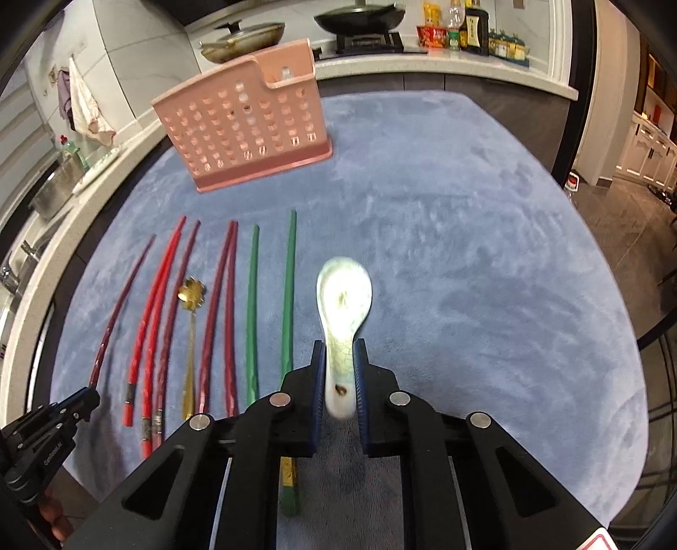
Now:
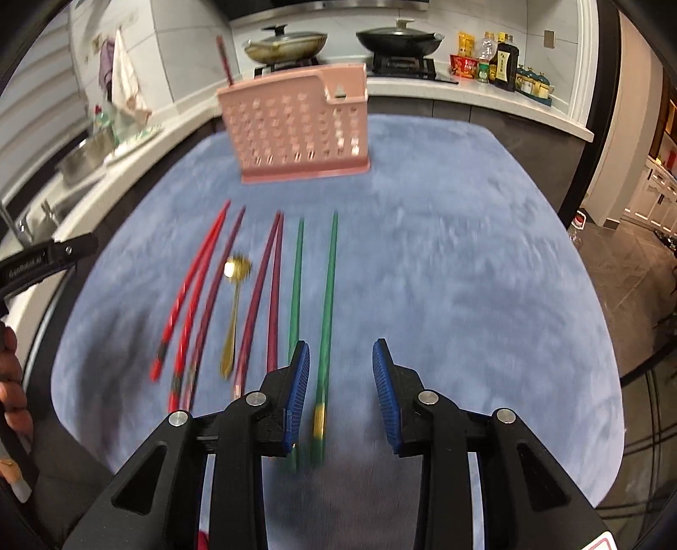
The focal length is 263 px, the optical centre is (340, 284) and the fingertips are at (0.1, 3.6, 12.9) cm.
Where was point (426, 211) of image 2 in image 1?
[401, 194]
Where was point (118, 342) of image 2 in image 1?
[95, 384]
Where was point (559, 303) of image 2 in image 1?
[572, 290]
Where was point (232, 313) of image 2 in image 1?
[189, 348]
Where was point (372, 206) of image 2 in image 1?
[336, 198]
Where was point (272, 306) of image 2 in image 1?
[227, 337]
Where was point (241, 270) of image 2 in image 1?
[193, 298]
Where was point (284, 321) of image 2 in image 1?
[241, 353]
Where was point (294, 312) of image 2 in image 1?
[251, 342]
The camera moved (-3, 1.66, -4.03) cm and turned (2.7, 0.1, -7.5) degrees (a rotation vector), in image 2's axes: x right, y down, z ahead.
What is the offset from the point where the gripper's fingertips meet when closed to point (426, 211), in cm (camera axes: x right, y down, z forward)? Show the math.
Match in image 1: (401, 194)
Lens distortion: too large to triangulate
Estimated depth ≈ 27.4 cm
Right of the camera ≈ 9.7 cm
Down from the camera ≈ -8.2 cm
Offset = (right, down, depth) - fingertips = (9.7, -8.2, 27.4) - (0.1, 3.6, 12.9) = (9.6, -11.8, 14.5) cm
Between the fingers? no
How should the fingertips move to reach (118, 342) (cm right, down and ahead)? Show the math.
Match in image 1: (95, 384)
Lens distortion: too large to triangulate
Estimated depth ≈ 20.3 cm
Right of the camera ≈ -24.1 cm
Down from the camera ≈ 6.3 cm
Offset = (right, down, depth) - fingertips = (-24.1, 6.3, 20.3) - (0.1, 3.6, 12.9) = (-24.2, 2.7, 7.4) cm
Between the fingers? no
